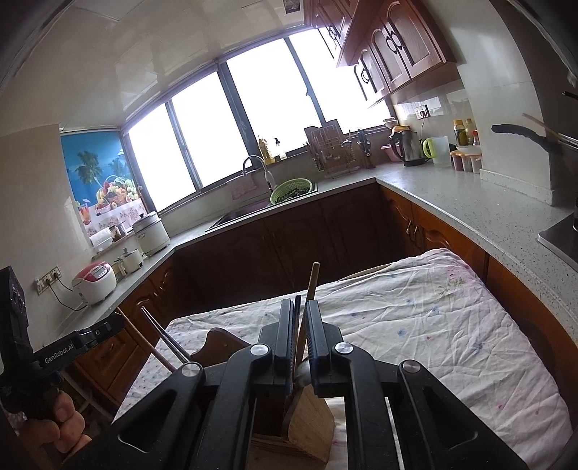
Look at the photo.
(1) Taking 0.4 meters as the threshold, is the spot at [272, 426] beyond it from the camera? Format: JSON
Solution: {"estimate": false}
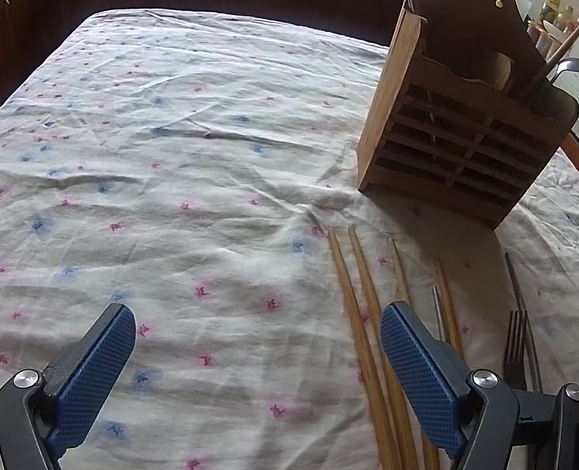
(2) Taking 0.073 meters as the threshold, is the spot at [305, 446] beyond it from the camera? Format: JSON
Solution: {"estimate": true}
